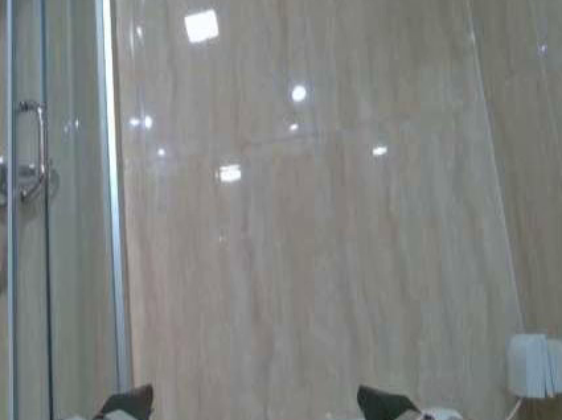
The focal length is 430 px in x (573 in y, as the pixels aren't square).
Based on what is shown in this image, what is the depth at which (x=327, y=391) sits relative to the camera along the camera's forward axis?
1213 millimetres

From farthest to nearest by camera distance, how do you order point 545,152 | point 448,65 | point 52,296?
1. point 448,65
2. point 545,152
3. point 52,296

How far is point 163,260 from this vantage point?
126.3 cm

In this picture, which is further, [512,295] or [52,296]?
[512,295]

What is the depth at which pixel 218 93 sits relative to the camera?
1.369 metres

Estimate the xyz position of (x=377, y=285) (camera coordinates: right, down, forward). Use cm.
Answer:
(27.3, 16.6, 128.0)

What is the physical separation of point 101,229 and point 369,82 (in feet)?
2.889

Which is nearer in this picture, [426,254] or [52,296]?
[52,296]

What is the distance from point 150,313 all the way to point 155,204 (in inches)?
9.97

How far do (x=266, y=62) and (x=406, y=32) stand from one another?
44.1cm

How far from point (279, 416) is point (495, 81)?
37.26 inches

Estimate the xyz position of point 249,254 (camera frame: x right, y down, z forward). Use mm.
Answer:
(-101, 99, 1280)

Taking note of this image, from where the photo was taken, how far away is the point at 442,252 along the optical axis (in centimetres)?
130.1

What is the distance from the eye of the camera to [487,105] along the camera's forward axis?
4.522 ft

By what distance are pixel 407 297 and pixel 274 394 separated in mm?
438

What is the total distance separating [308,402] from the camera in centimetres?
120.3

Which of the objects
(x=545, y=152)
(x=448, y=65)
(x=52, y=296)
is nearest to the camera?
(x=52, y=296)

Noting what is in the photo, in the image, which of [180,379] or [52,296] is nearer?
[52,296]

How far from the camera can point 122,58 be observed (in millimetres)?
1375

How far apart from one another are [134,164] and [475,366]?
3.591 ft

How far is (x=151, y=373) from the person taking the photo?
119.4cm

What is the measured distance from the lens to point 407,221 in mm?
1316

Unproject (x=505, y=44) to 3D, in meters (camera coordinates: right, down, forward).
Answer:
(0.603, -0.335, 1.272)
